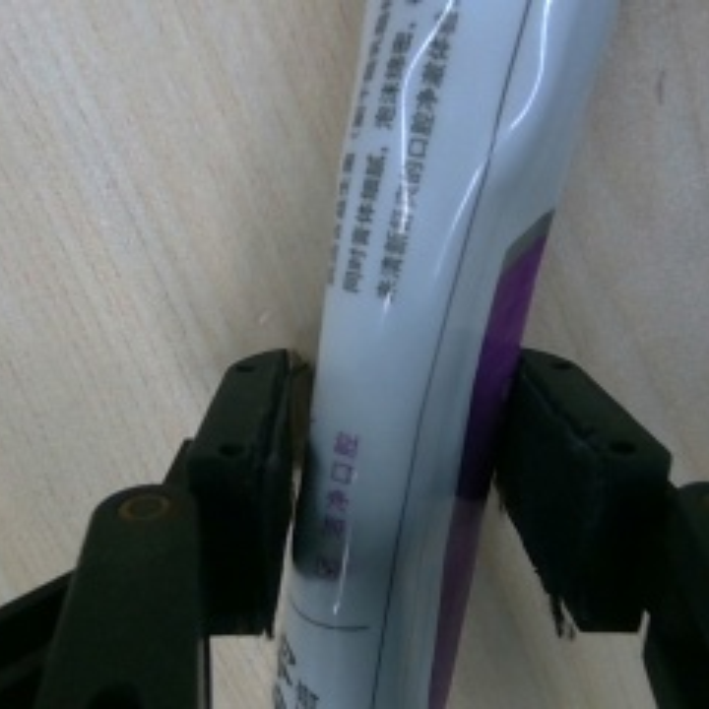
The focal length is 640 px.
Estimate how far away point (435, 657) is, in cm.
9.3
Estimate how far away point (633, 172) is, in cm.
9.9
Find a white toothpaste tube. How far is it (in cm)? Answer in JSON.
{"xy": [477, 66], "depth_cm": 6.5}
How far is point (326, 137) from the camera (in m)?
0.097
